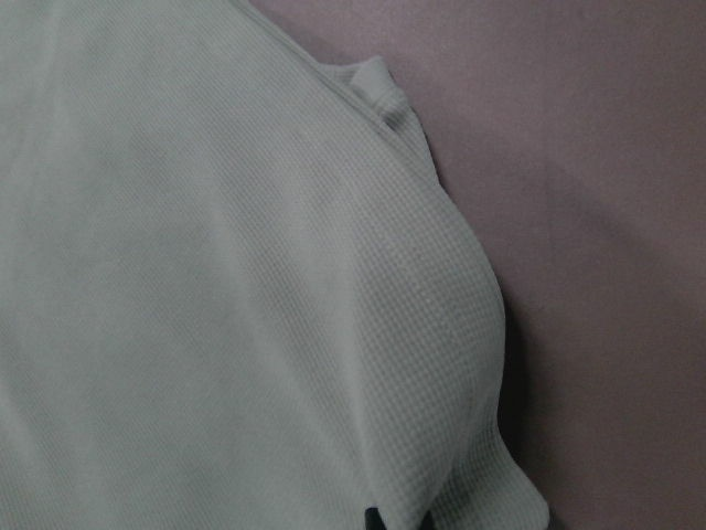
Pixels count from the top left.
<question>What is the depth value of point (482, 190)? (in centimetres)</question>
<answer>20.8 cm.</answer>
<question>Need depth of point (395, 38) from the camera. (in centimetres)</question>
<answer>22.5 cm.</answer>
<question>Estimate how far from the lens point (207, 458) is. (in centimetres)</question>
<answer>22.9 cm.</answer>
